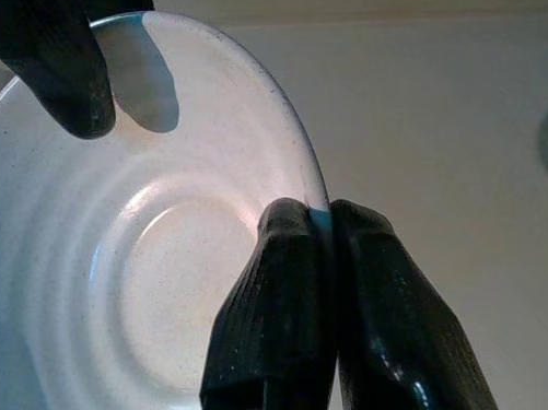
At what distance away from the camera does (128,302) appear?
164 mm

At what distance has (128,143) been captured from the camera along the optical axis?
0.530 ft

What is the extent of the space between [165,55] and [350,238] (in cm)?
8.9

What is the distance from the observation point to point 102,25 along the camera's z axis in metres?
0.133

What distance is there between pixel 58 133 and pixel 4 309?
0.234ft

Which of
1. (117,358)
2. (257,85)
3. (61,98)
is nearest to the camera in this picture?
(257,85)

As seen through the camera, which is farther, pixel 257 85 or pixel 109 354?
pixel 109 354

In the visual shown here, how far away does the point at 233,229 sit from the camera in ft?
0.462

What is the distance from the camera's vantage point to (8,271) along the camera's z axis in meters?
0.176

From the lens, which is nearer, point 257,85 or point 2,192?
point 257,85

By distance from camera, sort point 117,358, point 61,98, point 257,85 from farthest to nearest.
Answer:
1. point 117,358
2. point 61,98
3. point 257,85

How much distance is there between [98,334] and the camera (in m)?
0.166

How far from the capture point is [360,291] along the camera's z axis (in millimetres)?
68

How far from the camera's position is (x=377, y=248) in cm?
7.3

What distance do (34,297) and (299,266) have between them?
14.6cm

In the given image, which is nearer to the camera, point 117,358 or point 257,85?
point 257,85

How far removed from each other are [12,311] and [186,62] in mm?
121

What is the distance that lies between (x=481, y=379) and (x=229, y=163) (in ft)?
0.313

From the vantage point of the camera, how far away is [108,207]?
0.564 feet

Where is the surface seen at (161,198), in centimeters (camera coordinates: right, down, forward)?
(-4.1, -0.3, 16.2)

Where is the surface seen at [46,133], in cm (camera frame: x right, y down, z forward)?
(-8.5, -2.7, 16.6)

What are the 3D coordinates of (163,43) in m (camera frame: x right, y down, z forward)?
(-0.033, -0.048, 0.130)

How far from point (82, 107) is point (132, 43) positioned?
0.083 ft
